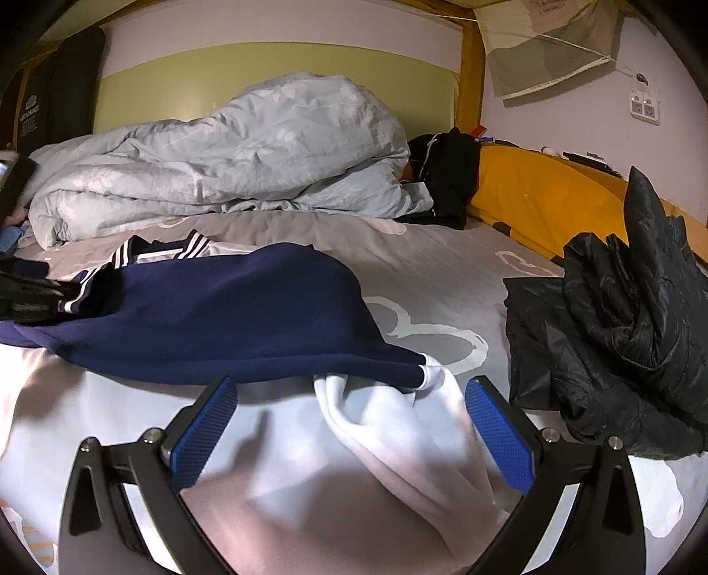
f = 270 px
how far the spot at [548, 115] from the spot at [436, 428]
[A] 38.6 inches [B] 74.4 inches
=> [A]
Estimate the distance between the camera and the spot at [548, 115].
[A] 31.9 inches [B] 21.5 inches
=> [B]
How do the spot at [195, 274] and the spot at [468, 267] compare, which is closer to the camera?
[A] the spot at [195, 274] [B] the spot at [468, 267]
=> [A]
